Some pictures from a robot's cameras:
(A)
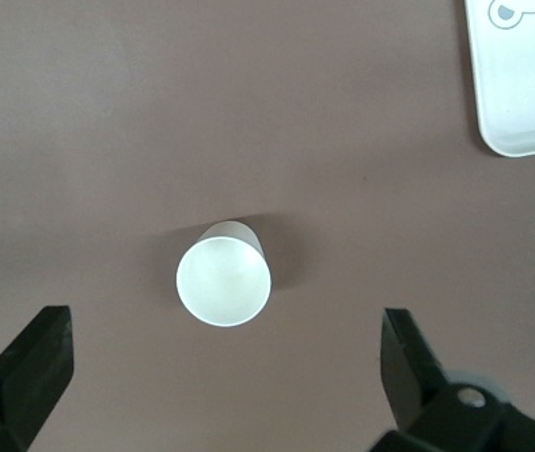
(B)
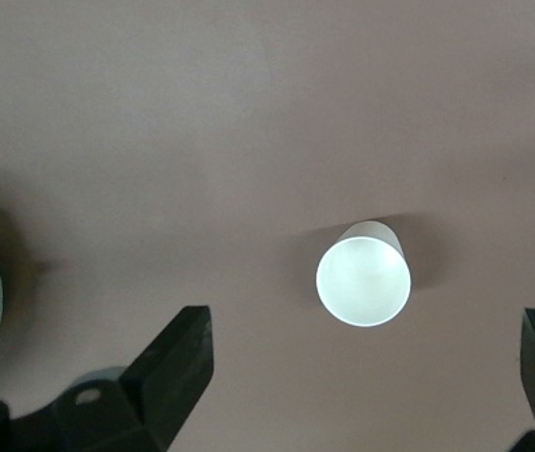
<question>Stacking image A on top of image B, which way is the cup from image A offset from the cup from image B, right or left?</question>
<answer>Left</answer>
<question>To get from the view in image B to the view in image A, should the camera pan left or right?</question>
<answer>Right</answer>
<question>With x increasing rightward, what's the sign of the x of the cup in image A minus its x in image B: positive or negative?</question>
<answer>Negative</answer>
